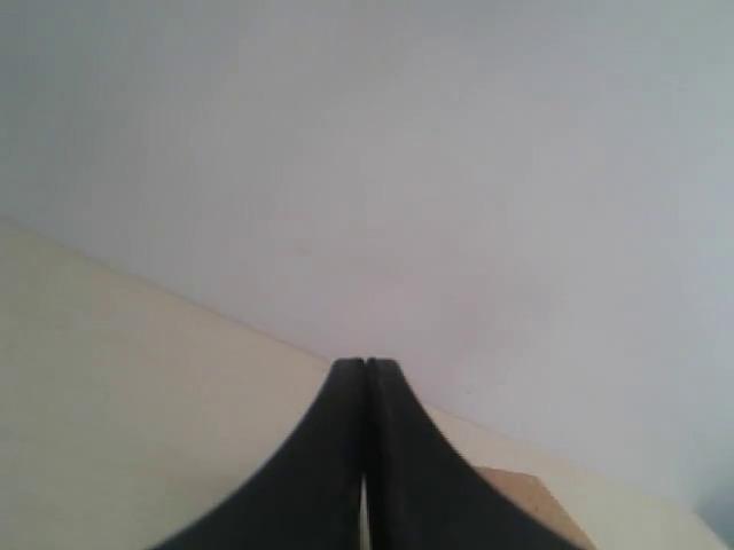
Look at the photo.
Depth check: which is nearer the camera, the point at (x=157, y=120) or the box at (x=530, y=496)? box at (x=530, y=496)
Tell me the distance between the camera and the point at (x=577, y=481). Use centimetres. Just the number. 85.3
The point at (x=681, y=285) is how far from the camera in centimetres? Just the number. 76.3
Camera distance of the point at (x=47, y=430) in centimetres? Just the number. 43.2
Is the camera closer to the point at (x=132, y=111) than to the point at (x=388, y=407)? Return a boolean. false
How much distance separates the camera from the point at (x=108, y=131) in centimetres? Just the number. 59.0
